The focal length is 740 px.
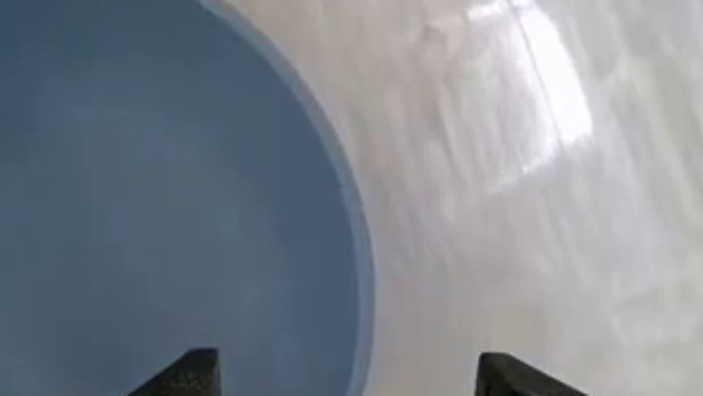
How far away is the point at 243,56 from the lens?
0.517 feet

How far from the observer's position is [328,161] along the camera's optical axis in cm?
15.2

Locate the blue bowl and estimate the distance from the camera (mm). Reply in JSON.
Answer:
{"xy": [1, 232], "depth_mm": 200}

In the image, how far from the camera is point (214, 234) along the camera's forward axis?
203 mm

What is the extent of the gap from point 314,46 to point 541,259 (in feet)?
0.29

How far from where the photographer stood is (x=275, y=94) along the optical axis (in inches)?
6.25

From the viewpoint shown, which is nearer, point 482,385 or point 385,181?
point 482,385

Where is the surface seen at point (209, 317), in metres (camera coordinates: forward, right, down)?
(0.203, -0.040, 0.034)

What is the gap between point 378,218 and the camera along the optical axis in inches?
8.50

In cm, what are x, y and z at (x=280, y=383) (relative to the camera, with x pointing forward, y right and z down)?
(18.9, -1.9, 4.9)

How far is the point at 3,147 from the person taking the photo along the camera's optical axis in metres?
0.20

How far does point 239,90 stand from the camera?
0.563 feet

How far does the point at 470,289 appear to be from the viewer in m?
0.21

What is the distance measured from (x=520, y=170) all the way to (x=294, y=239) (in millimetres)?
70

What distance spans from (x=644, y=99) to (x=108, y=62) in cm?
14.6

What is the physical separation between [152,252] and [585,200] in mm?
123

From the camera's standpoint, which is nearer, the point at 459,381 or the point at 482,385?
the point at 482,385
